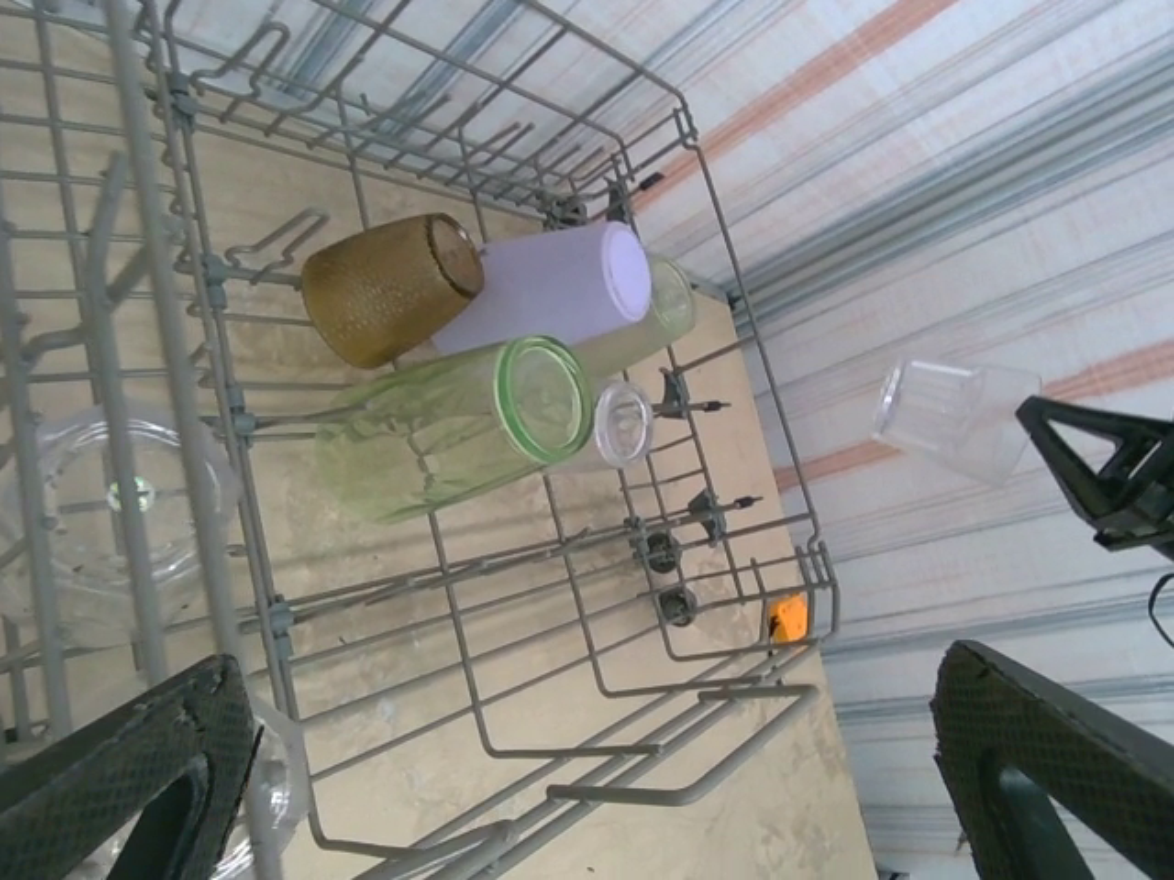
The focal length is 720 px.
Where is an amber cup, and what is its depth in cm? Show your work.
Location: (386, 285)
Endpoints: (315, 326), (475, 245)
Apparent size = √((475 − 315)² + (326 − 245)²) = 179 px
Physical size ≈ 9.8 cm
Distance from the camera = focal length × physical size / apparent size = 720 × 9.8 / 179 = 39.4 cm
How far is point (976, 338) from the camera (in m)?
0.807
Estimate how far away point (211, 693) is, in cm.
8.8
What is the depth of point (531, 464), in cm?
32.6
